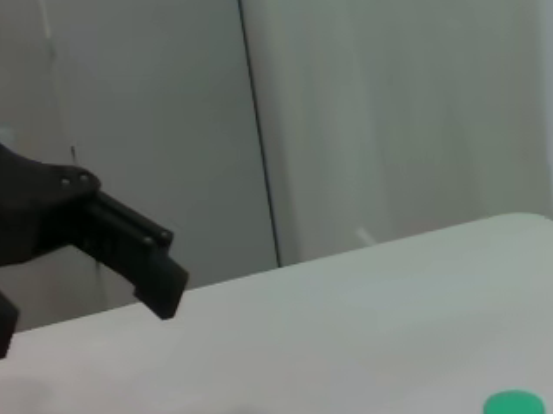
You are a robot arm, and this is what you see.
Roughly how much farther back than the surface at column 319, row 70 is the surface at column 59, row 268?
0.44 meters.
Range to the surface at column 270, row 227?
2.31 meters.
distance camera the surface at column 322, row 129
1.85 meters.
